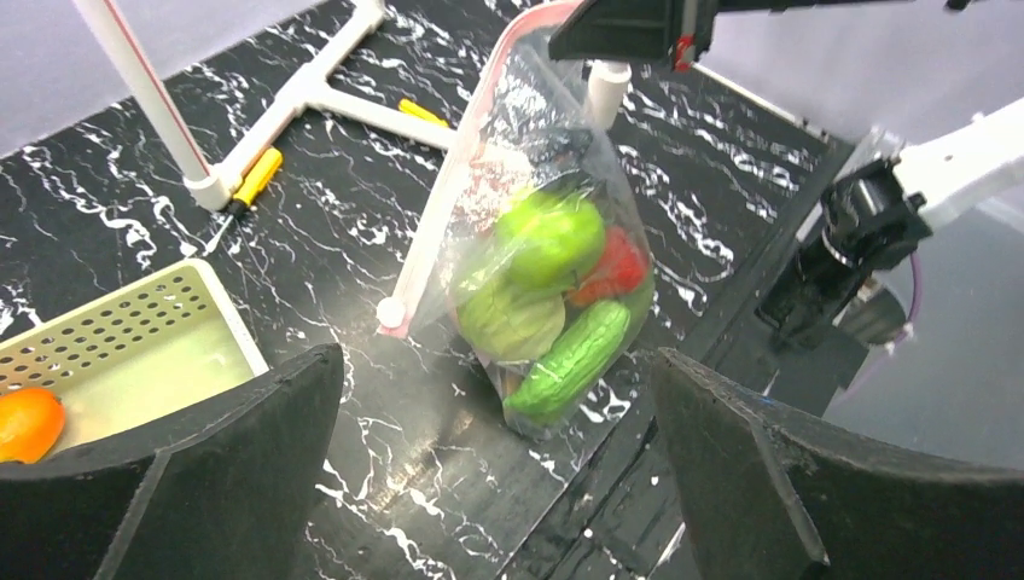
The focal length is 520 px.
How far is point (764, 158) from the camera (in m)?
0.684
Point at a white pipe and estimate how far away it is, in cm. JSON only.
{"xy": [172, 126], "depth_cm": 46.8}
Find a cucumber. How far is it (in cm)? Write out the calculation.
Location: (570, 367)
Edges: (527, 415), (623, 306)
Apparent size = sqrt((623 - 527)**2 + (415 - 306)**2) = 145 px
True size ~ 11.6 cm
Distance = focal length * true size / apparent size = 520 * 11.6 / 145 = 41.6 cm
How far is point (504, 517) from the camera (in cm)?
44.3
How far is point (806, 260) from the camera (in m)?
0.552
